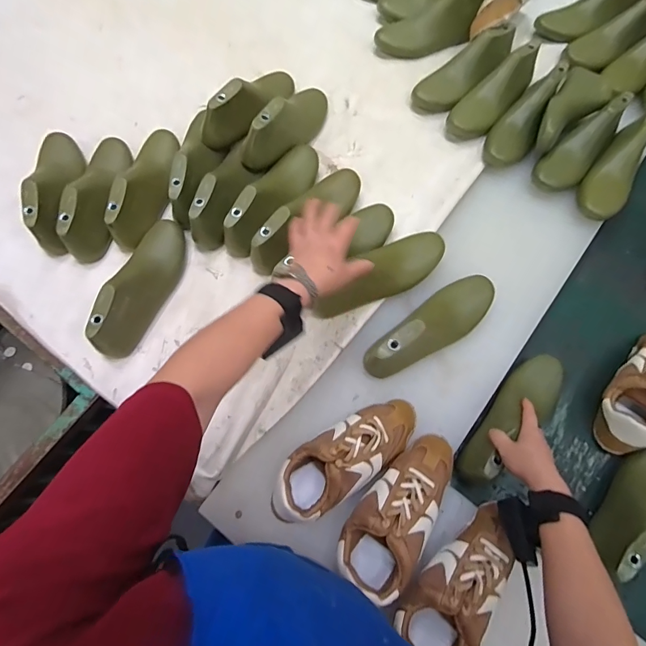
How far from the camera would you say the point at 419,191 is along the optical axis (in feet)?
2.36

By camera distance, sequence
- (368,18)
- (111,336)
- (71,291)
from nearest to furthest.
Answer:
1. (111,336)
2. (71,291)
3. (368,18)

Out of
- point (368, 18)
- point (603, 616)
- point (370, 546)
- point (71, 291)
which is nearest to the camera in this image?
point (603, 616)

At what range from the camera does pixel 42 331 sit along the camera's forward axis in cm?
64.4

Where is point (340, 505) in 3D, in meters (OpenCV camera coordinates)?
(0.024, 0.245, 0.523)

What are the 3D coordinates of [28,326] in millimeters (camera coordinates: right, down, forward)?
(-487, 5, 645)

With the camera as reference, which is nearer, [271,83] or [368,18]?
[271,83]

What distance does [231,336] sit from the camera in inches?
15.18

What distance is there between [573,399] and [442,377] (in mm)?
228

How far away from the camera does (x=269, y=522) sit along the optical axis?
1.766 ft

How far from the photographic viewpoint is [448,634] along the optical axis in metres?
0.49

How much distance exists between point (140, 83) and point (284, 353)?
2.208 feet

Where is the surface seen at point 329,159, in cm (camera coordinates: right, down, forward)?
(1.2, -31.3, 74.6)

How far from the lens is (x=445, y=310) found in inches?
23.02

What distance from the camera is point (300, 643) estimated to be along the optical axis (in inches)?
8.78

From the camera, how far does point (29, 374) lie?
3.797 feet

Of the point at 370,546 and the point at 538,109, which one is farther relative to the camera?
the point at 538,109

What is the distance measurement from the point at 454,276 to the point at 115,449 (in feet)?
1.82

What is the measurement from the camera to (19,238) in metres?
0.68

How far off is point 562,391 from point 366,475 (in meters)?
0.36

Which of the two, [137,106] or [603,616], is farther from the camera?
[137,106]

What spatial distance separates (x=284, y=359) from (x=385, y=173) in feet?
1.33

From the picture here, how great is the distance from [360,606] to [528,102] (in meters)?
0.83
